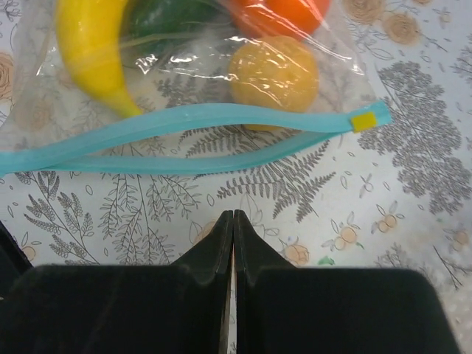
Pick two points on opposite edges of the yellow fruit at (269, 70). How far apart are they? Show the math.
Actual size: about 5.9 cm
Edge pixels: (230, 64), (317, 79)
Size in the image = sqrt((317 - 230)^2 + (79 - 64)^2) = 88 px
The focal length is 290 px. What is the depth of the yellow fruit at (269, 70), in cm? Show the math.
Distance from the camera = focal length * actual size / size in the image = 290 * 5.9 / 88 = 19.4 cm
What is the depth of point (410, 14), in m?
0.250
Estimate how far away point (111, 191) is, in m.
0.214
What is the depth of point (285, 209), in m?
0.223
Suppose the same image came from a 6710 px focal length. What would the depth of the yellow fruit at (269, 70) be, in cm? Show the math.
Distance from the camera = focal length * actual size / size in the image = 6710 * 5.9 / 88 = 449.9 cm
